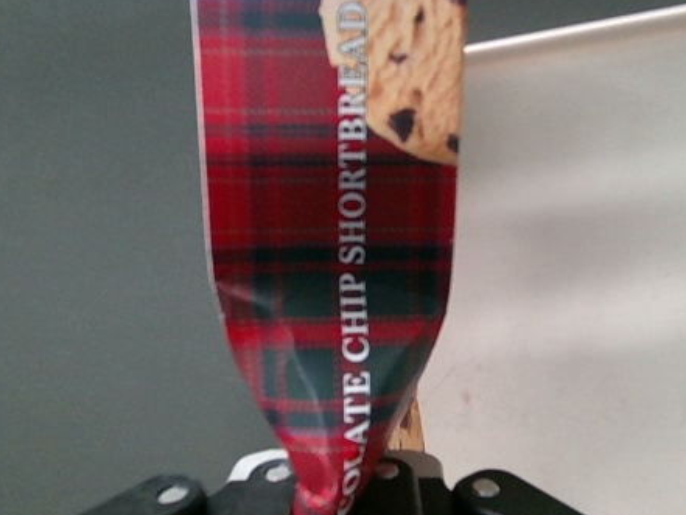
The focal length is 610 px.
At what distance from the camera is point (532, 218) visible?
0.813 feet

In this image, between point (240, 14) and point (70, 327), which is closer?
point (240, 14)

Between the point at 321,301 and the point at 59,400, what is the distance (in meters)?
0.260

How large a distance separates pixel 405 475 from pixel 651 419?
6.81 inches

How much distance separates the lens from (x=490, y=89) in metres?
0.247

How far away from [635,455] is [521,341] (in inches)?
2.57

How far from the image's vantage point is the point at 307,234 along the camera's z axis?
9.0cm

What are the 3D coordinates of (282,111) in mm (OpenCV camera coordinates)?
(-9, -21, 87)

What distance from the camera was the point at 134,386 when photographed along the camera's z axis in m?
0.295

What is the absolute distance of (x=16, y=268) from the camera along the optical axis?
306 millimetres

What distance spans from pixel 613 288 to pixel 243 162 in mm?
201

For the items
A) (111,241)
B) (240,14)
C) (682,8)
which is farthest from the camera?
(111,241)

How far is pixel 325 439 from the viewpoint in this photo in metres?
0.094

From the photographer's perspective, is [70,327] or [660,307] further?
[70,327]

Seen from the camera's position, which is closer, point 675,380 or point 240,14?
point 240,14

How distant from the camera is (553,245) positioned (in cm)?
24.7

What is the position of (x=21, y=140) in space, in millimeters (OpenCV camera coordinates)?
(-155, -57, 299)

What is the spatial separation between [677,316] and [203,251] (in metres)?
0.206

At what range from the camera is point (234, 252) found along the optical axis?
0.092m

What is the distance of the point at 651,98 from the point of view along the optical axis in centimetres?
23.2

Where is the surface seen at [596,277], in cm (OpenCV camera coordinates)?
(10.5, 0.8, 24.4)

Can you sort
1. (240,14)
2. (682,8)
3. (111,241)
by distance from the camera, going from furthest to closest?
(111,241)
(682,8)
(240,14)

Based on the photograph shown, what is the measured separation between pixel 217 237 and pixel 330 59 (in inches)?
1.22
